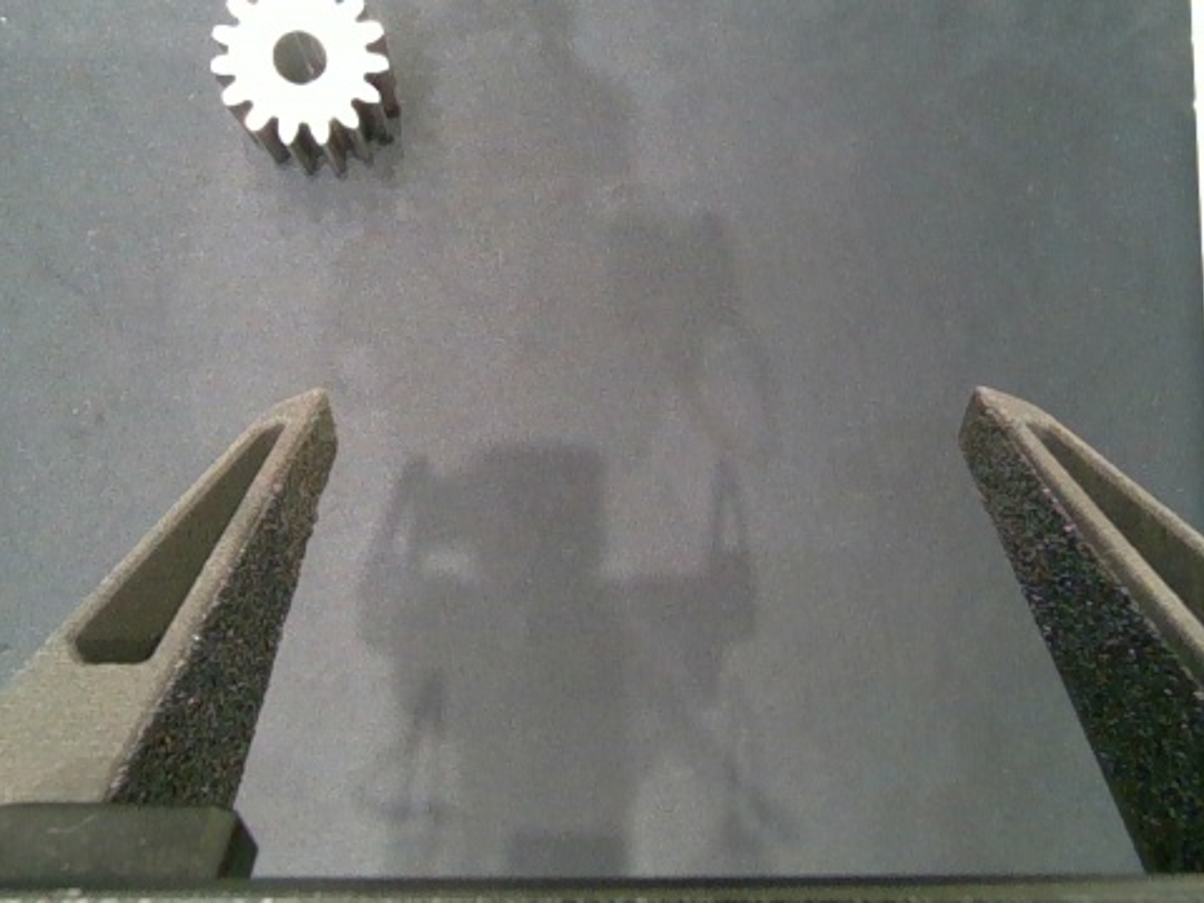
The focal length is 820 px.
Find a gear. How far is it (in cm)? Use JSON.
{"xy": [302, 71], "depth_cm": 24.8}
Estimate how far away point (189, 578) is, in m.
0.09
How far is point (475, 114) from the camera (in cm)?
27.0
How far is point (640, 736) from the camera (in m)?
0.28
